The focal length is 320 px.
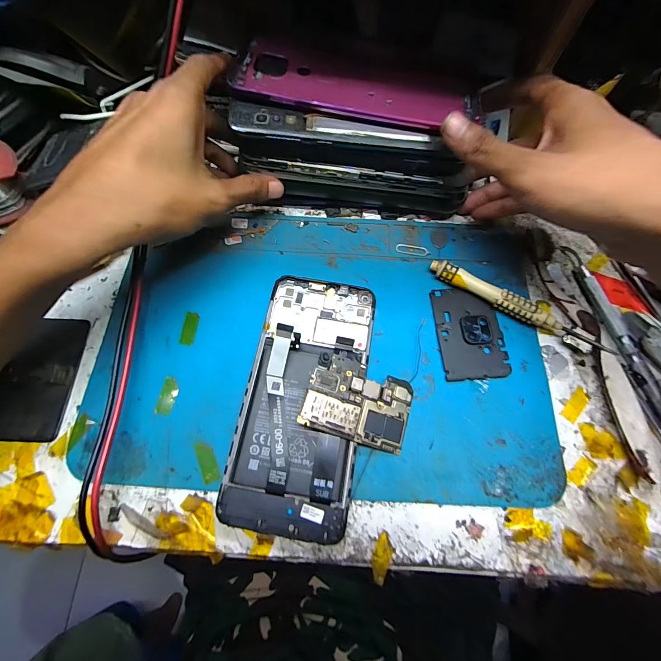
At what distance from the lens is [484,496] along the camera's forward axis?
0.185 meters

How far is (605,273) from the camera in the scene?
24.5 cm

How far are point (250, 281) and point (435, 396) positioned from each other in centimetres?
15.2

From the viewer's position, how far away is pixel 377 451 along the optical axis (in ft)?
0.633

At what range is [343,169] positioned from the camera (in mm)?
217

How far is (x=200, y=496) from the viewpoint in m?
0.185

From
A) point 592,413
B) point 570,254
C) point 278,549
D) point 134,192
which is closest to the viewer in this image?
point 134,192

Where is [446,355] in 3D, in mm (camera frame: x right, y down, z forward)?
(78, 17, 213)

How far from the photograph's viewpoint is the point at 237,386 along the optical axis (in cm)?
20.2

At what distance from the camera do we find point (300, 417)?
179 mm

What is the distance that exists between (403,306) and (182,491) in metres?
0.183

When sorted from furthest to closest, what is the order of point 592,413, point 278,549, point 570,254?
1. point 570,254
2. point 592,413
3. point 278,549

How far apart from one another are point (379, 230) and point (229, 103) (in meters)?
0.130

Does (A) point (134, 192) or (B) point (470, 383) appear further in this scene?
(B) point (470, 383)

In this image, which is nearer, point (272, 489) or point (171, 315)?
point (272, 489)

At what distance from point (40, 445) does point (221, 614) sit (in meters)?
0.346

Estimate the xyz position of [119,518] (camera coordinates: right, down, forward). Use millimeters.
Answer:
(-120, 107, 180)

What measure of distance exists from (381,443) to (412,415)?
0.029m

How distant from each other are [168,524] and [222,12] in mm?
360

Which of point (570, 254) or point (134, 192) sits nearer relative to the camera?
point (134, 192)

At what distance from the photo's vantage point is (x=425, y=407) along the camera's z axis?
204 mm

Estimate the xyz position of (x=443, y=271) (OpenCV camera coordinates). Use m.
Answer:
(0.081, -0.042, 0.228)

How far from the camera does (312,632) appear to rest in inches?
13.51
